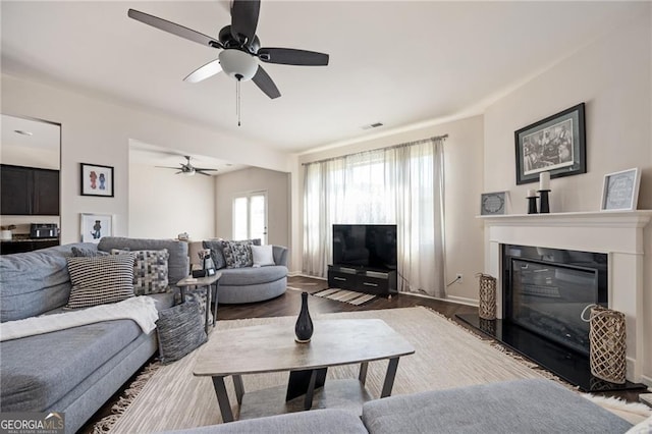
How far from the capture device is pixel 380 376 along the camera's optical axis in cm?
200

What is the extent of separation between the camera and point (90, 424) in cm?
152

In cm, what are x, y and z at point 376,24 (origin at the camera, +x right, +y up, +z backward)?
(39, 148, -207)

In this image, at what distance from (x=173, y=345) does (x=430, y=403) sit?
6.83 ft

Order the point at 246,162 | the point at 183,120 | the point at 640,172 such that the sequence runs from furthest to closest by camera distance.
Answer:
the point at 246,162 > the point at 183,120 > the point at 640,172

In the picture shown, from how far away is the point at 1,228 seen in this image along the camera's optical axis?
388 cm

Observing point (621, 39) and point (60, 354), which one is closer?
point (60, 354)

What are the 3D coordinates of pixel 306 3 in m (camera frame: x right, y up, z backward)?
(-0.14, 1.48, -1.86)

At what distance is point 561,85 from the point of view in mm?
2553

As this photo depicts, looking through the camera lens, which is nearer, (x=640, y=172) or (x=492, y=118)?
(x=640, y=172)

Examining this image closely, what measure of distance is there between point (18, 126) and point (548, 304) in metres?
6.26

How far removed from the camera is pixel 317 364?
1353 mm

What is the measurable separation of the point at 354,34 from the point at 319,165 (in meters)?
3.43

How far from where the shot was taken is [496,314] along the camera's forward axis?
3109 mm

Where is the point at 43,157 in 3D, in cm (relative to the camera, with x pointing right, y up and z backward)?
(-405, 85, -383)

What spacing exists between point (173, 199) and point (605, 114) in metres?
8.05

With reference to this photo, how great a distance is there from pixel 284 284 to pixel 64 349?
3.04 metres

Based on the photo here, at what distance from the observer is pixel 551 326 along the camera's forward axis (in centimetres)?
258

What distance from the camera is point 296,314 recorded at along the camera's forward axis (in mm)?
3412

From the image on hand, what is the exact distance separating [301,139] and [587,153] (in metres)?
3.87

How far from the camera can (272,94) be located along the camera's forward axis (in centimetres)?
254

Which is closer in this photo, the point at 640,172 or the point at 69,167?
the point at 640,172

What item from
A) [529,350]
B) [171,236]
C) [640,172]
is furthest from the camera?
[171,236]
